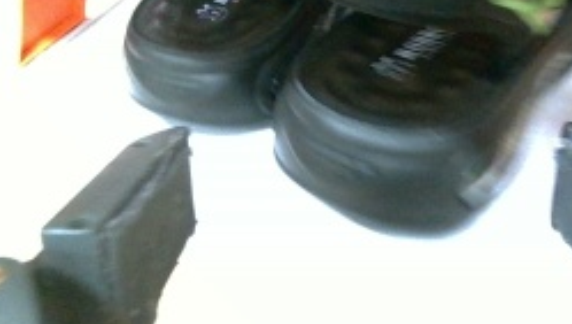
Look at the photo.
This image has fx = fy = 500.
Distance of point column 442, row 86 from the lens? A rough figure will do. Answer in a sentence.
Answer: Point column 442, row 86 sits 13 cm from the camera.
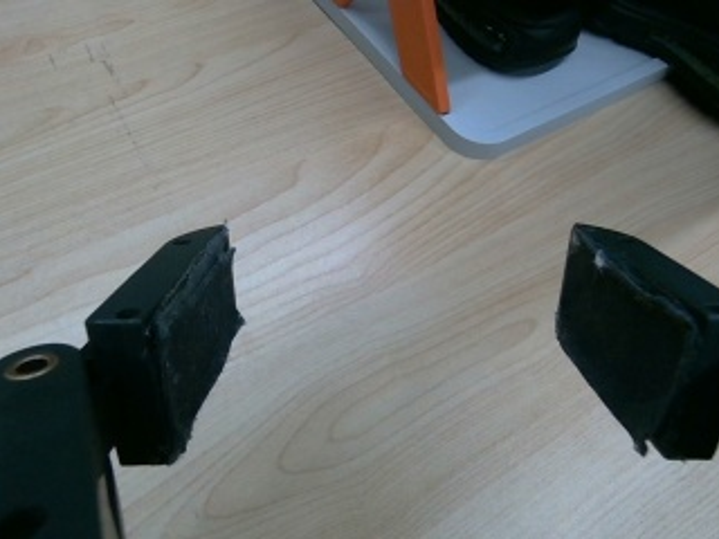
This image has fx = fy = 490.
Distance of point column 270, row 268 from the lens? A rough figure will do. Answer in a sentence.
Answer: Point column 270, row 268 sits 22 cm from the camera.
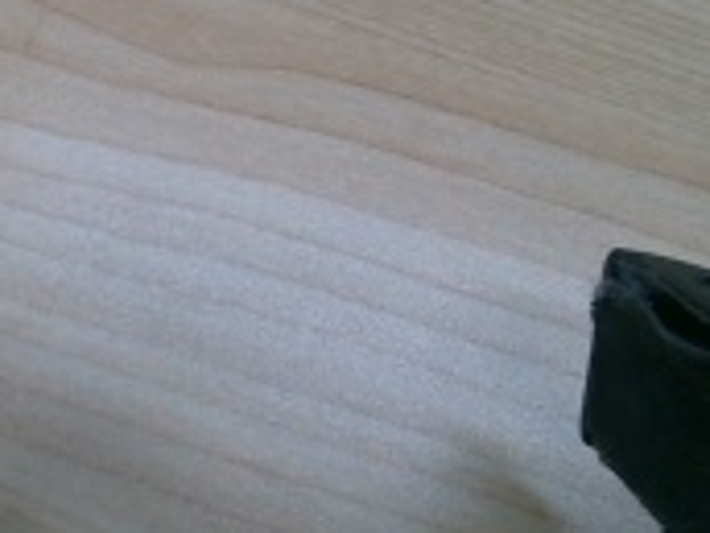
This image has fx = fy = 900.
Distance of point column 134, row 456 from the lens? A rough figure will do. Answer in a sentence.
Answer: Point column 134, row 456 sits 11 cm from the camera.
